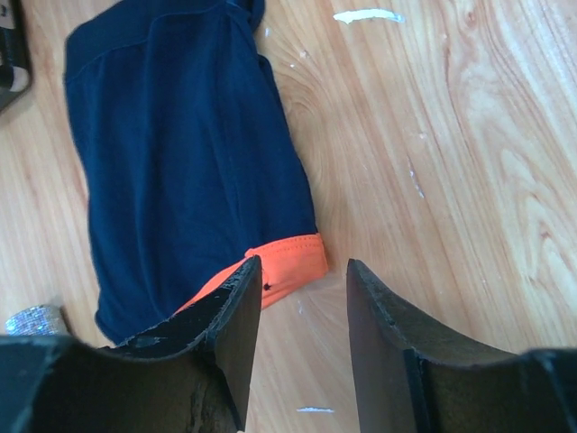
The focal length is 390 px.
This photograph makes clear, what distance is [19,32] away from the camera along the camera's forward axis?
0.341 metres

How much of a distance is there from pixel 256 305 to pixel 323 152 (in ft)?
0.306

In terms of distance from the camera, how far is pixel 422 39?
0.522 feet

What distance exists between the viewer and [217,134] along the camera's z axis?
0.713 ft

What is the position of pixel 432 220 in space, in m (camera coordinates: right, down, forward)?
(0.061, 0.002, 0.162)

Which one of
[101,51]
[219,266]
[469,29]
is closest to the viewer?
[469,29]

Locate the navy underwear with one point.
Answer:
(180, 162)

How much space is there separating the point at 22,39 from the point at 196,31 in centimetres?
21.4

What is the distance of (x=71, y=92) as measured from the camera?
297mm

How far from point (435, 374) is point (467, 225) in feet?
0.396

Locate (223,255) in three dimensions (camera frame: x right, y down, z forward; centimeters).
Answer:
(-3.7, 2.2, 22.4)

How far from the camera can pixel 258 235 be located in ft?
0.647

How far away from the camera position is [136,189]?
258mm

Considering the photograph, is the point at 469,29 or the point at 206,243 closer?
the point at 469,29

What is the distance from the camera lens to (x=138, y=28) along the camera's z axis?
0.828 ft

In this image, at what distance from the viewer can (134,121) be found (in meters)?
0.267

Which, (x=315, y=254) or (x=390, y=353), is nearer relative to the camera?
(x=390, y=353)

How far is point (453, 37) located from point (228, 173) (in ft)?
0.408
